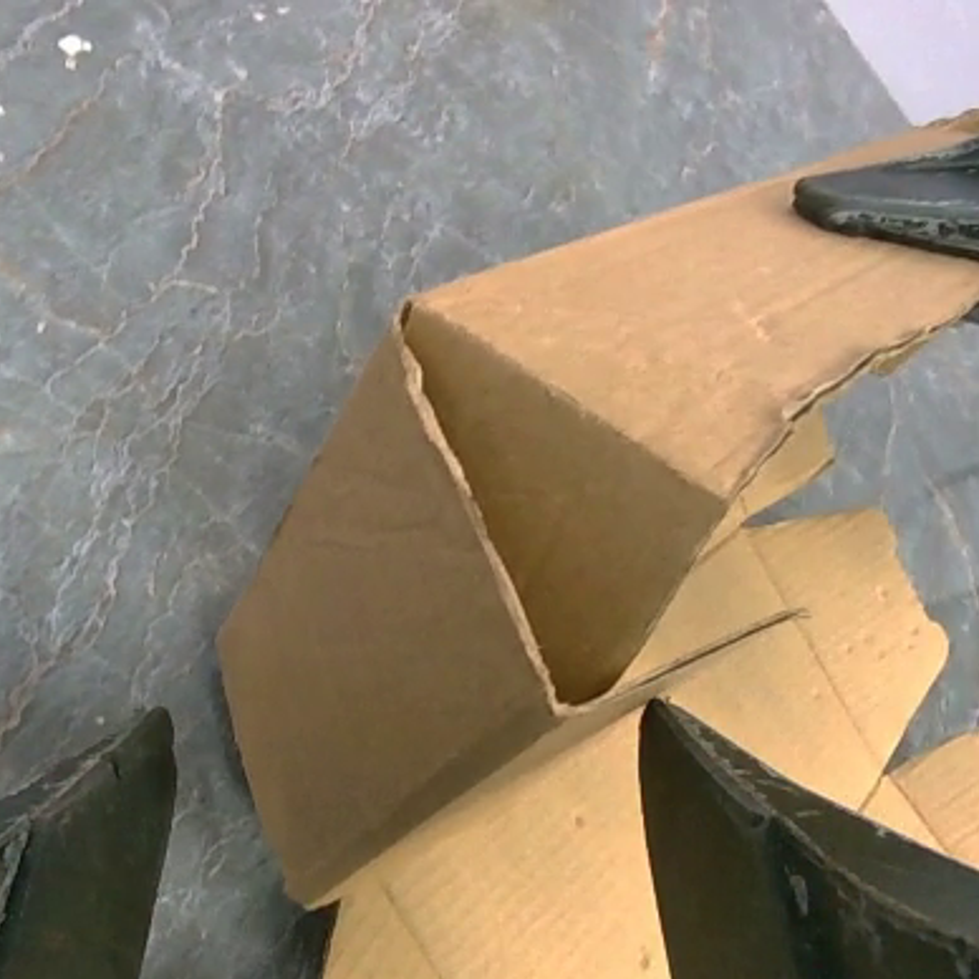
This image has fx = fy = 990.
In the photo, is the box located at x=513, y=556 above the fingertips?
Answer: yes
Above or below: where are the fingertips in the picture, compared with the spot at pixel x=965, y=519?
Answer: below
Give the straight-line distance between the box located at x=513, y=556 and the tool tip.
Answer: 1.6 in
